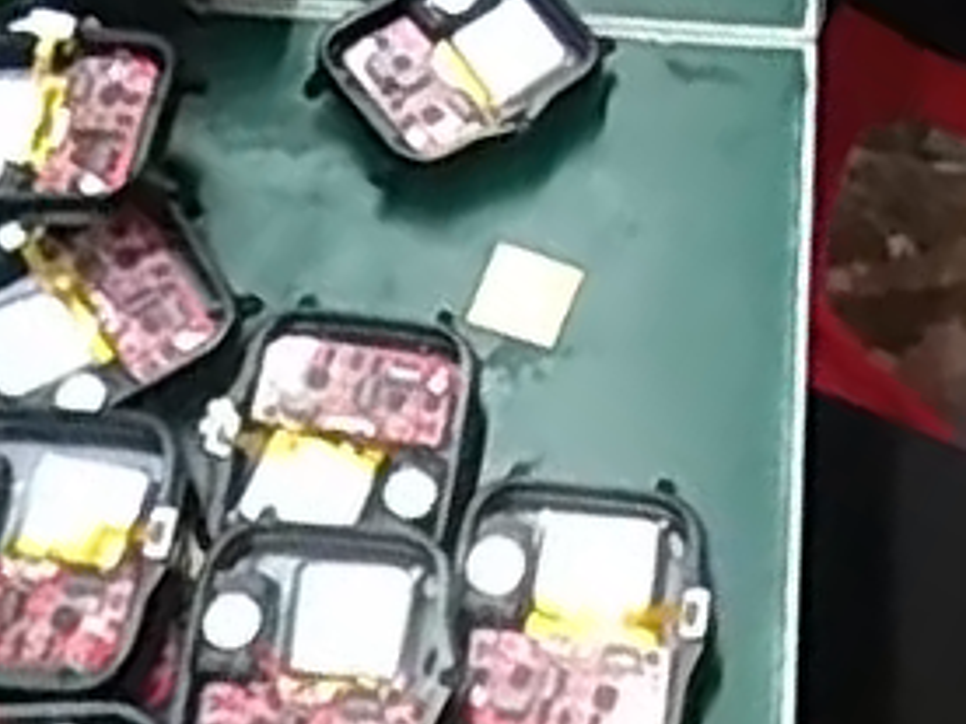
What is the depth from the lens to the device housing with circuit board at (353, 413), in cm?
31.1
